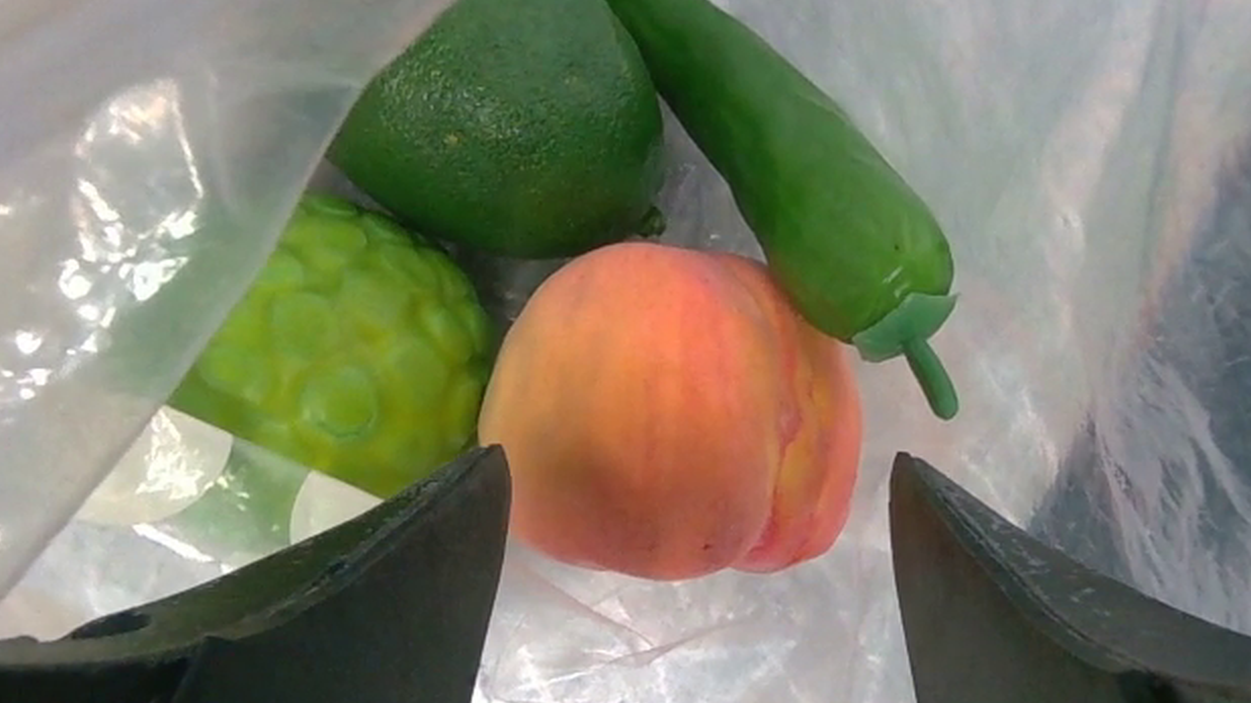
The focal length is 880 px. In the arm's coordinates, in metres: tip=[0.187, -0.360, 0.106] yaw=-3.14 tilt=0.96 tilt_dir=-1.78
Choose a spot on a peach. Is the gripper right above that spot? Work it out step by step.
Peach: pixel (669, 418)
Going straight down, the gripper lands at: (691, 470)
Offset right in the image: about -0.004 m
Offset up in the image: about 0.009 m
Image right, in the arm's axes = (cos(yaw), sin(yaw)) = (cos(-3.14), sin(-3.14)) = (-1.000, -0.002)
Image up, in the arm's axes = (-sin(yaw), cos(yaw)) = (0.002, -1.000)
Move = offset right * image right + offset up * image up = -0.004 * (-1.000, -0.002) + 0.009 * (0.002, -1.000) = (0.004, -0.009) m
Target = tip + move = (0.187, -0.360) + (0.004, -0.009) = (0.191, -0.369) m
Length of the move = sqrt(0.004^2 + (-0.009)^2) = 0.010 m
Lined up (within 0.02 m)? 0.010 < 0.02, so yes
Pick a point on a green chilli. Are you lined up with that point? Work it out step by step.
Green chilli: pixel (792, 181)
Going straight down, the gripper lands at: (691, 470)
Offset right in the image: about 0.020 m
Offset up in the image: about 0.054 m
Image right, in the arm's axes = (cos(yaw), sin(yaw)) = (cos(-3.14), sin(-3.14)) = (-1.000, -0.002)
Image up, in the arm's axes = (-sin(yaw), cos(yaw)) = (0.002, -1.000)
Move = offset right * image right + offset up * image up = 0.020 * (-1.000, -0.002) + 0.054 * (0.002, -1.000) = (-0.020, -0.054) m
Target = tip + move = (0.187, -0.360) + (-0.020, -0.054) = (0.167, -0.414) m
Length of the move = sqrt((-0.020)^2 + (-0.054)^2) = 0.058 m
Lined up (within 0.02 m)? 0.058 >= 0.02, so no
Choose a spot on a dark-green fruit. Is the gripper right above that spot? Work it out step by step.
Dark-green fruit: pixel (509, 110)
Going straight down, the gripper lands at: (691, 470)
Offset right in the image: about -0.032 m
Offset up in the image: about 0.071 m
Image right, in the arm's axes = (cos(yaw), sin(yaw)) = (cos(-3.14), sin(-3.14)) = (-1.000, -0.002)
Image up, in the arm's axes = (-sin(yaw), cos(yaw)) = (0.002, -1.000)
Move = offset right * image right + offset up * image up = -0.032 * (-1.000, -0.002) + 0.071 * (0.002, -1.000) = (0.032, -0.071) m
Target = tip + move = (0.187, -0.360) + (0.032, -0.071) = (0.219, -0.431) m
Length of the move = sqrt(0.032^2 + (-0.071)^2) = 0.078 m
Lined up (within 0.02 m)? 0.078 >= 0.02, so no
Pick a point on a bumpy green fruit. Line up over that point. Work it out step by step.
Bumpy green fruit: pixel (343, 345)
Going straight down, the gripper lands at: (691, 470)
Offset right in the image: about -0.062 m
Offset up in the image: about 0.022 m
Image right, in the arm's axes = (cos(yaw), sin(yaw)) = (cos(-3.14), sin(-3.14)) = (-1.000, -0.002)
Image up, in the arm's axes = (-sin(yaw), cos(yaw)) = (0.002, -1.000)
Move = offset right * image right + offset up * image up = -0.062 * (-1.000, -0.002) + 0.022 * (0.002, -1.000) = (0.062, -0.022) m
Target = tip + move = (0.187, -0.360) + (0.062, -0.022) = (0.249, -0.382) m
Length of the move = sqrt(0.062^2 + (-0.022)^2) = 0.066 m
Lined up already (within 0.02 m)? 0.066 >= 0.02, so no
